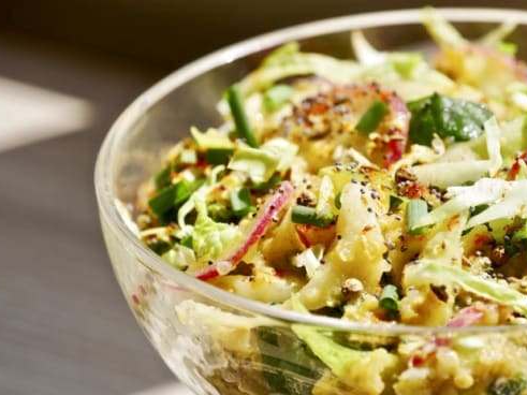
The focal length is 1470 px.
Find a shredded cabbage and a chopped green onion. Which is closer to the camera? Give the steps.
Shredded cabbage: pixel (481, 289), depth ~ 33.8 cm
Chopped green onion: pixel (240, 116), depth ~ 42.9 cm
Compare the depths: 33.8 < 42.9
Closer to the camera: shredded cabbage
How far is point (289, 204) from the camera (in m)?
0.376
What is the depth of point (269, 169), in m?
0.400
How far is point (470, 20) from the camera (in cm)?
49.3
